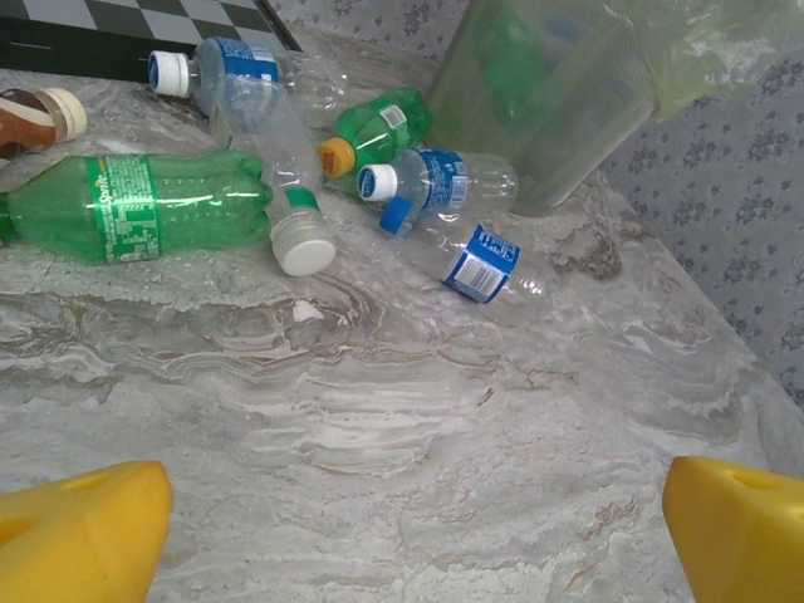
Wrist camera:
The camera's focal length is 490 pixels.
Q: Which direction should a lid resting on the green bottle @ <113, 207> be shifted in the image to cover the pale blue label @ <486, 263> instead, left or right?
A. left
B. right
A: B
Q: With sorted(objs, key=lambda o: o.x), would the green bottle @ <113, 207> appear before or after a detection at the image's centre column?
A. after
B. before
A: B
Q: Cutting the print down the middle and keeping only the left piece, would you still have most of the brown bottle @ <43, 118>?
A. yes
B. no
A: A
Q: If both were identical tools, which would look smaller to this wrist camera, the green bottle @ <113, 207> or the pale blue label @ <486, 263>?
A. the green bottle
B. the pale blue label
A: B
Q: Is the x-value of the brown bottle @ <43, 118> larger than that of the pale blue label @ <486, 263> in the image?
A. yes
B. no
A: B
